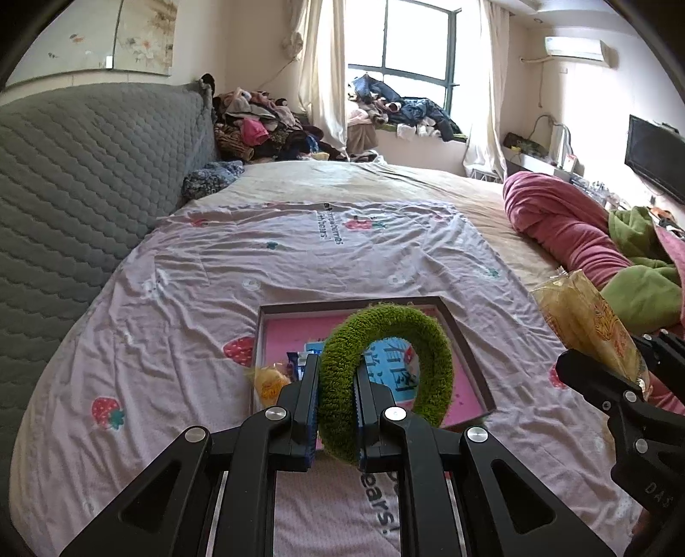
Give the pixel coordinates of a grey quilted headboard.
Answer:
(85,171)

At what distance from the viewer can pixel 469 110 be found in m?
2.228

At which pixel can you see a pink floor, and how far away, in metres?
(467, 355), 0.354 metres

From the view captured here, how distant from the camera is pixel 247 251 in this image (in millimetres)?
561

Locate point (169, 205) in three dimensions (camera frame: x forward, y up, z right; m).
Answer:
(0.834, 0.346, -0.657)

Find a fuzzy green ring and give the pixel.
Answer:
[428, 339]

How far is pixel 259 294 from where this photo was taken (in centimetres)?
45.9

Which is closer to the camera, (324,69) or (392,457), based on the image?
(392,457)

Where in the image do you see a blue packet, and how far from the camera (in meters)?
(296,361), 0.337 meters

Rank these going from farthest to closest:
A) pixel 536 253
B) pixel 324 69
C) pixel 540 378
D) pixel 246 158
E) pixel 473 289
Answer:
pixel 324 69 → pixel 246 158 → pixel 536 253 → pixel 473 289 → pixel 540 378

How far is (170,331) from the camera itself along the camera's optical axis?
14.96 inches

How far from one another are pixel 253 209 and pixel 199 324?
1.495ft

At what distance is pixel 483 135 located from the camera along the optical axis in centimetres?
209.4

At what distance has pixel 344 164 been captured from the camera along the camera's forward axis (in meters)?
1.361

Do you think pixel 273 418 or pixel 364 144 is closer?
pixel 273 418

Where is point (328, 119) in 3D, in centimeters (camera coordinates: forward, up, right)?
(194.7, 151.6, -9.1)

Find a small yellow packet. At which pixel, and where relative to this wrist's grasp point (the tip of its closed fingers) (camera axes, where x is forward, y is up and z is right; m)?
(269, 381), offset (0.162, -0.068, -0.081)

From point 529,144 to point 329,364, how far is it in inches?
135.41

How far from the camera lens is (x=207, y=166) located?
1.104 m

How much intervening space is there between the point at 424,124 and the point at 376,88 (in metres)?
0.684

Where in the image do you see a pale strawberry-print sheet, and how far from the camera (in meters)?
(299, 257), 0.548 meters

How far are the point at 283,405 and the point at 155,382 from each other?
1.118ft

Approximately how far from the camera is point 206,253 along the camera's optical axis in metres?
0.555
